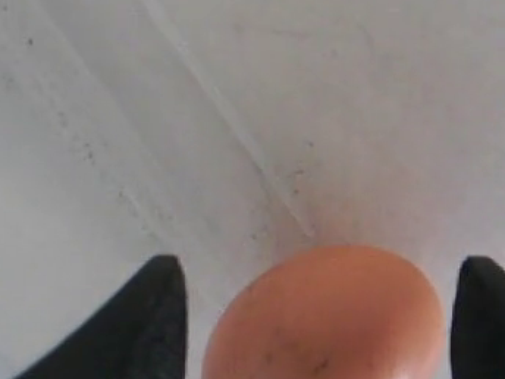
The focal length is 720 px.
The sideways and vertical offset from the gripper's axis to the egg is 0.0 inches to the right and 0.8 inches down.
The remaining forward travel before the fingers are even with the egg is 0.6 inches.
